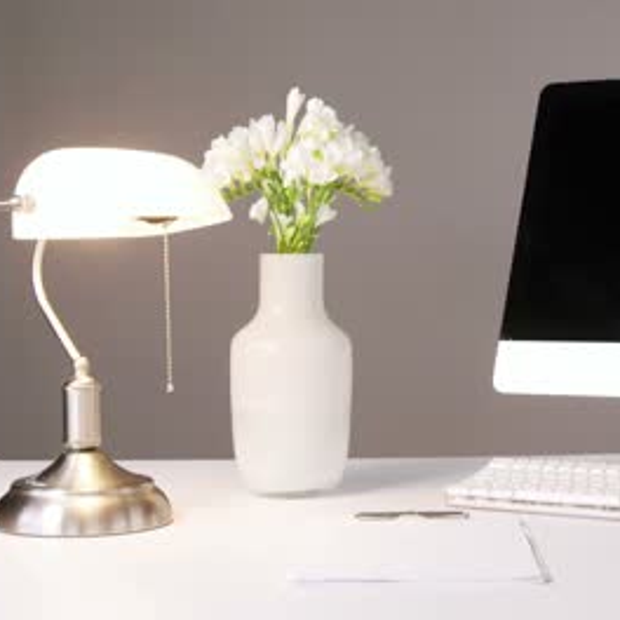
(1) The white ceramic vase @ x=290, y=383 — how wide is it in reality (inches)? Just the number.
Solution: 5
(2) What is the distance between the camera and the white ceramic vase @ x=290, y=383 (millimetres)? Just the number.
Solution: 2232
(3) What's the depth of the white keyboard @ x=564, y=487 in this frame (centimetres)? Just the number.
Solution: 218
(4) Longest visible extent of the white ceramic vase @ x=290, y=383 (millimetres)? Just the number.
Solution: 245
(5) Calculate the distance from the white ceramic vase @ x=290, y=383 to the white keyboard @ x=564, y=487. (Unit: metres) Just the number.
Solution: 0.30
